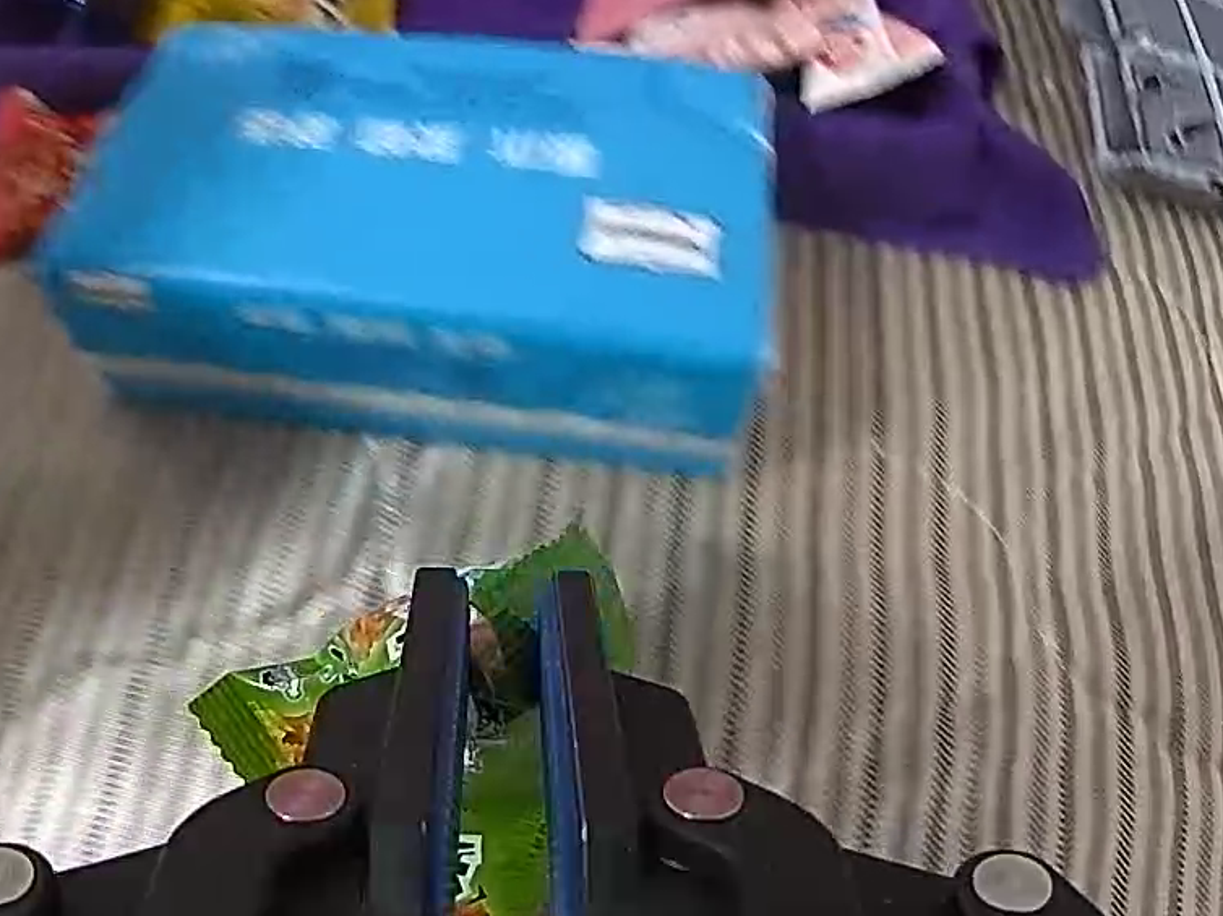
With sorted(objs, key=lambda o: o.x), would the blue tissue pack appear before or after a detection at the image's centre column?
before
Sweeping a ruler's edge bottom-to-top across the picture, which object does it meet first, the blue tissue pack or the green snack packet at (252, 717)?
the green snack packet
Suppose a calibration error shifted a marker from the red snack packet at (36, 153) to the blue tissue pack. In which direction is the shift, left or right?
right
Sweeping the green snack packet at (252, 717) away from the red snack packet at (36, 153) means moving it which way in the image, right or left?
right
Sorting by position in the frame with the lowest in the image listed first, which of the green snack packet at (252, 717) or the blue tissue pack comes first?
the green snack packet
